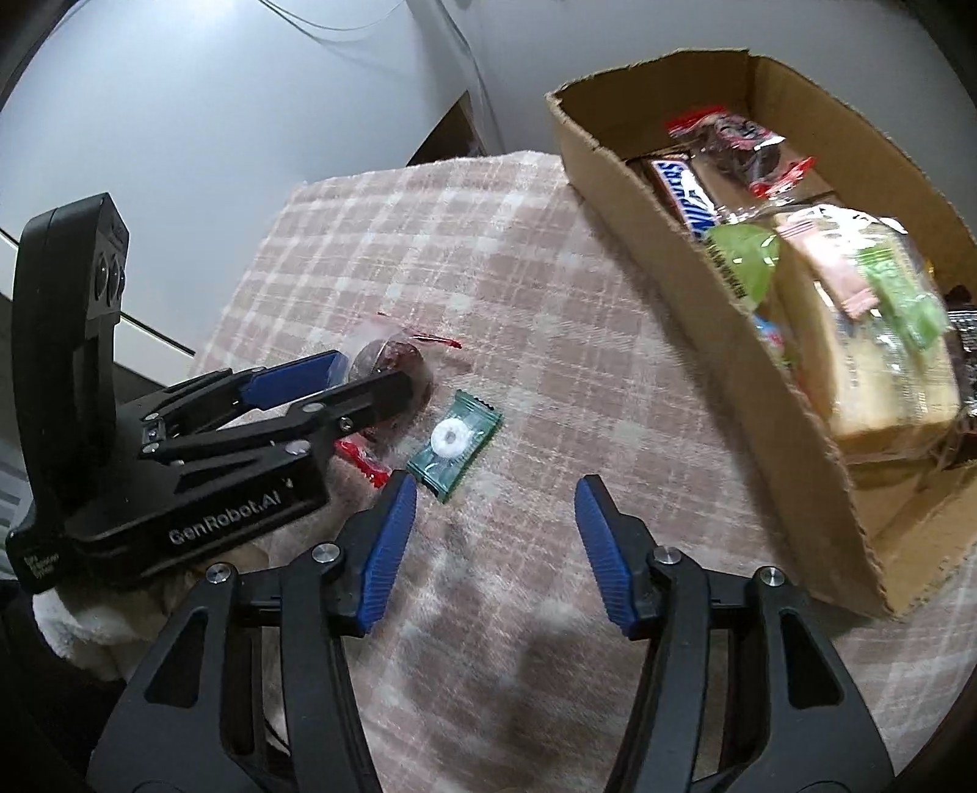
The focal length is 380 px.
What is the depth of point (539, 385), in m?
0.163
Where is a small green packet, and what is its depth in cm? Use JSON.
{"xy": [469, 422], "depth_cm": 16.4}
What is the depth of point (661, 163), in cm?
14.8
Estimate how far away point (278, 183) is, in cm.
32.4
